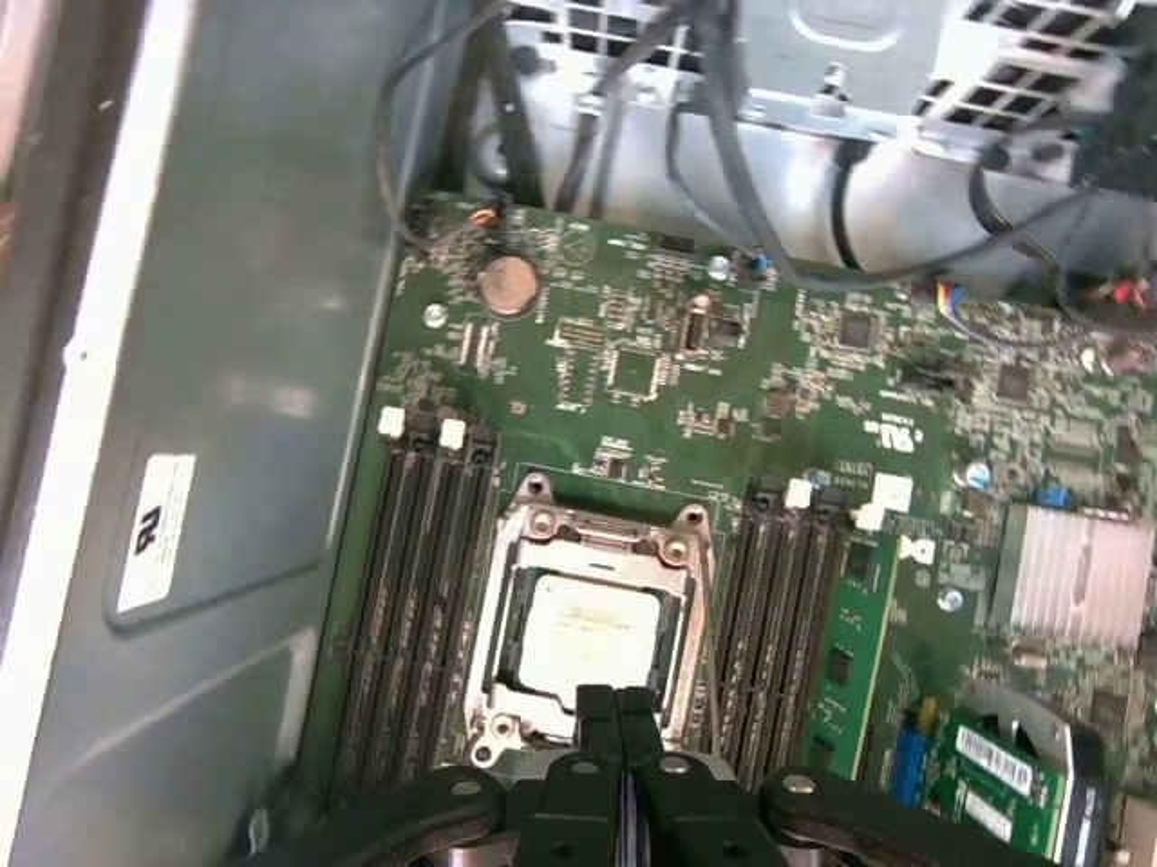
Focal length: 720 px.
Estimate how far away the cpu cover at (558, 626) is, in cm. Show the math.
Actual size ≈ 7.5 cm
Opposite edges: (482, 614), (697, 650)
Apparent size = √((697 − 482)² + (650 − 614)²) = 218 px
Distance from the camera = focal length × actual size / apparent size = 720 × 7.5 / 218 = 24.8 cm
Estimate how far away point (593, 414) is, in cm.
25.0
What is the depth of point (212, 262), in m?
0.142
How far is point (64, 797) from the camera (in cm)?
13.0
